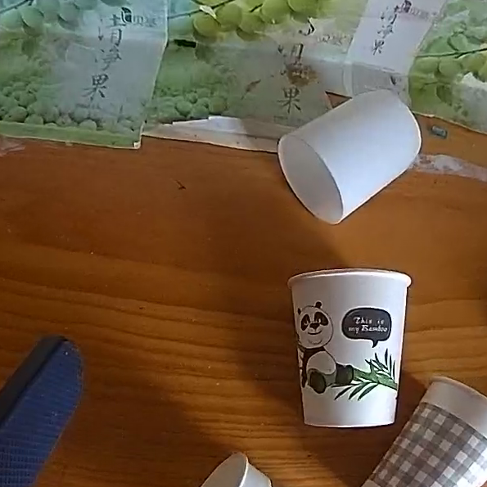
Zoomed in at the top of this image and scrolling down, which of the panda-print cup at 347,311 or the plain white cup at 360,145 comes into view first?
The plain white cup

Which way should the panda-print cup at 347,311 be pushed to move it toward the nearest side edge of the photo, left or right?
Right

